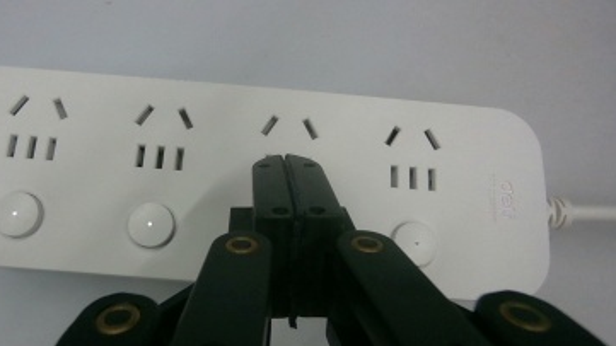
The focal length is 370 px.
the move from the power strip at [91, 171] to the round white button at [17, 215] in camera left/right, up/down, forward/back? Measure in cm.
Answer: 2.1cm left, 1.4cm down and 0.5cm back.
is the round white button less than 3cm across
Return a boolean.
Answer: True
